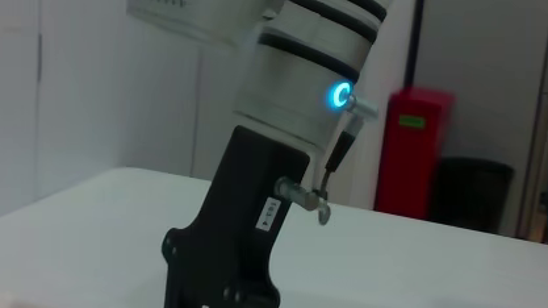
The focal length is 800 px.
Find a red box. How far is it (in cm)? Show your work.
Pixel: (418, 111)
Edge pixels: (384, 146), (440, 157)
Size in pixels = sqrt((440 - 384)**2 + (157 - 146)**2) = 57 px
True size ~ 21.3 cm
Distance from the camera = focal length * true size / size in pixels = 800 * 21.3 / 57 = 298.9 cm
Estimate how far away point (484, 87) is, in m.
3.168
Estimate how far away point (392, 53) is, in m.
2.873
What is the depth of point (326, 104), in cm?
40.9
